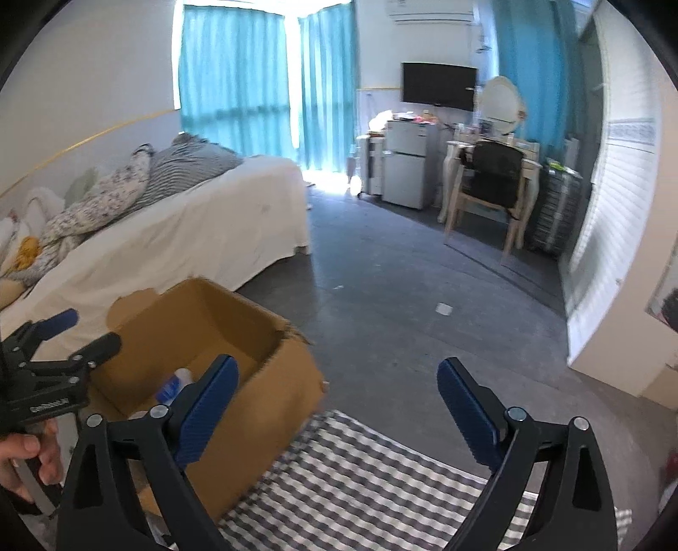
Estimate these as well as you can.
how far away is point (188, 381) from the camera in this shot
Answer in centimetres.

~36.2 centimetres

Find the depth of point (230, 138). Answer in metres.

~2.375 metres

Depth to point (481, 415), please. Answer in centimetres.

~6.9 centimetres

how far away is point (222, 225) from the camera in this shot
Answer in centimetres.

~106.6 centimetres

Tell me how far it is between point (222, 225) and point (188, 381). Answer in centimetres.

~86.4 centimetres

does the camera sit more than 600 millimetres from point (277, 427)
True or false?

false

